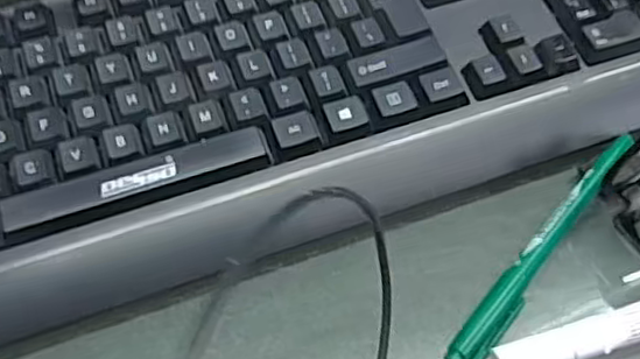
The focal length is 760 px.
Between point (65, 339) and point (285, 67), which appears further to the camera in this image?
point (285, 67)

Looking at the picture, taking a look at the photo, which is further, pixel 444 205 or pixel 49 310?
pixel 444 205

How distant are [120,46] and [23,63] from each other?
0.044 m

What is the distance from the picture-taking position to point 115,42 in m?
0.353

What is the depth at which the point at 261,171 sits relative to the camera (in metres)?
0.337

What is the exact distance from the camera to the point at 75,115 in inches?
13.20

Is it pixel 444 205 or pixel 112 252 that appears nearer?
pixel 112 252

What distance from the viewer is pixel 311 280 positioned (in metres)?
0.332

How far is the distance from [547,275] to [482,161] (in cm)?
5.8

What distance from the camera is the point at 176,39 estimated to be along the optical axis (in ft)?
1.168

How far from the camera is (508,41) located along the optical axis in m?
0.365

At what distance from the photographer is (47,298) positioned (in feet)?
1.037

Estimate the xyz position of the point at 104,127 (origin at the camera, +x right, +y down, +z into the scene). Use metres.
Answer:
(-0.095, -0.023, 0.334)

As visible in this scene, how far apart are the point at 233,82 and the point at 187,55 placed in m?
0.026

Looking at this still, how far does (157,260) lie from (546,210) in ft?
0.571

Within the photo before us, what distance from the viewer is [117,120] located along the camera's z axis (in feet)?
1.103

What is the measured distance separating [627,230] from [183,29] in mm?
224

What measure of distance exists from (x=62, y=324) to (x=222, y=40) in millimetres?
143

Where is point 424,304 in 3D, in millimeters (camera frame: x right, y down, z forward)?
(44, 52, 327)

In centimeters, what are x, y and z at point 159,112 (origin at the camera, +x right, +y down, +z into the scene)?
(-7.2, -3.0, 33.9)

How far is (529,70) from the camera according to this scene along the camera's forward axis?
0.360 m
